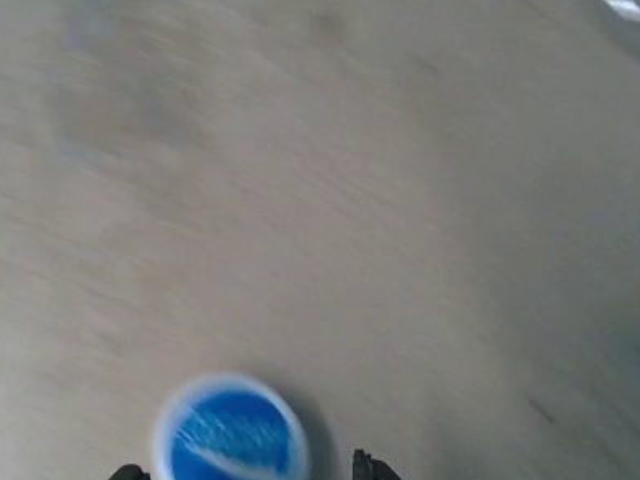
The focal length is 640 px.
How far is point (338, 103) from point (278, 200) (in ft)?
0.102

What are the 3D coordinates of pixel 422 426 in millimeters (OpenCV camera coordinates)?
(22, 41, 140)

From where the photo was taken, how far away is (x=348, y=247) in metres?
0.153

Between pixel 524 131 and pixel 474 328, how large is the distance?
0.054 meters

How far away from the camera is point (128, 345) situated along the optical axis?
139 millimetres

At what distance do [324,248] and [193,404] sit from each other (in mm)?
48

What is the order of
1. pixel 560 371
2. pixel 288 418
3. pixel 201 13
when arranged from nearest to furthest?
pixel 288 418 < pixel 560 371 < pixel 201 13

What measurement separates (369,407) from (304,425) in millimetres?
15

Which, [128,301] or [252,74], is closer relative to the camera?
[128,301]

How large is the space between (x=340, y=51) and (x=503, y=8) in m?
0.047

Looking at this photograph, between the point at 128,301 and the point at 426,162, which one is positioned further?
the point at 426,162

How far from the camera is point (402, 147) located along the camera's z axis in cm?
16.5

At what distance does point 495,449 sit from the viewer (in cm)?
14.0

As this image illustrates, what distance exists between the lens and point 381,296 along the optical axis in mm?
150

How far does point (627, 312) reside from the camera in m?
0.155

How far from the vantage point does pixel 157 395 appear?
136 mm

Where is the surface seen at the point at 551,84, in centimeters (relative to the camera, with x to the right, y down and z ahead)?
(5.9, -4.0, 17.6)

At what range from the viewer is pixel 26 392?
133 millimetres

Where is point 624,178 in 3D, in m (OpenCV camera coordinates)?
(0.074, -0.015, 0.168)

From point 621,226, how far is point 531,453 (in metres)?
0.060

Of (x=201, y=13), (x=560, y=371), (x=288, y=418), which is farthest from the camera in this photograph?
(x=201, y=13)

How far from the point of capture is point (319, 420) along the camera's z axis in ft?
0.453

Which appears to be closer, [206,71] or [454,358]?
[454,358]
